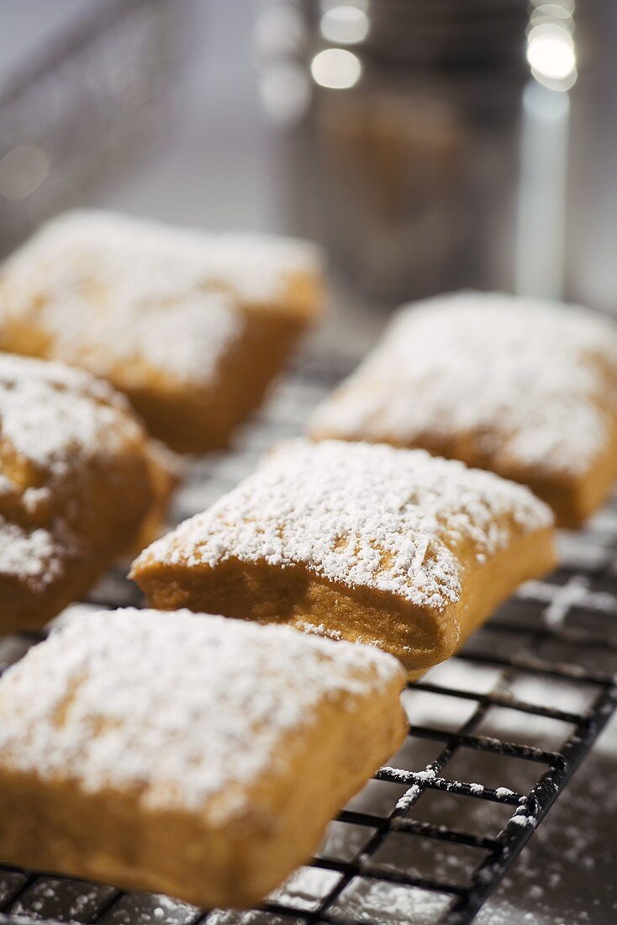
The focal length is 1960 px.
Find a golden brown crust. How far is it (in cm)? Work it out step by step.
Position in the image: (357, 547)
Opposite edges: (135, 562), (553, 544)
Span in pixels = √((553 - 135)² + (562 - 544)²) = 418 px
Real span ≈ 7.2 cm
Depth = focal length · real span / span in pixels = 1960 · 7.2 / 418 = 33.8 cm
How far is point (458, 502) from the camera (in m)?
0.348
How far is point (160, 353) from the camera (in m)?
0.433
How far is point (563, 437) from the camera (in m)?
0.398
